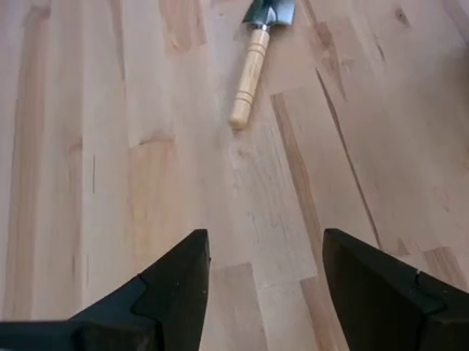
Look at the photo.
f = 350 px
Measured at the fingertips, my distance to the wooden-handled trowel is 10.8 inches.
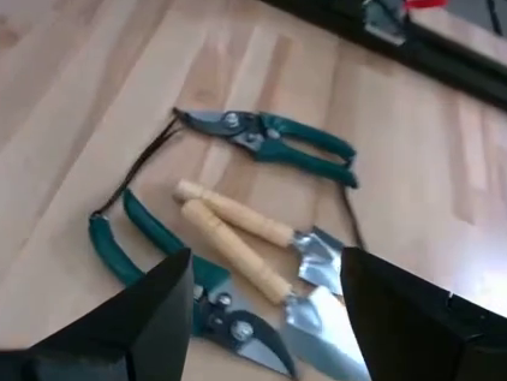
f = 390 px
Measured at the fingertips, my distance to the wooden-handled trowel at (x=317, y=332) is 6.9 inches.
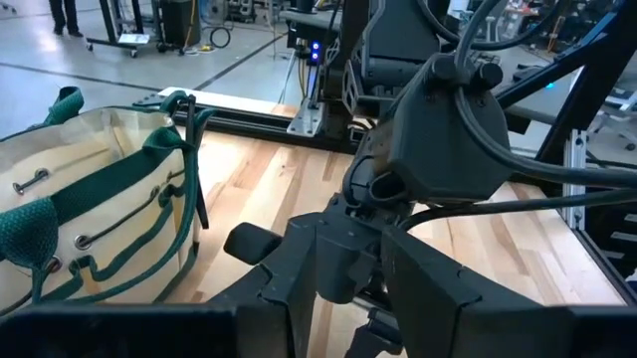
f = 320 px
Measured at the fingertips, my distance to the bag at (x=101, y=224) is 6.8 inches.
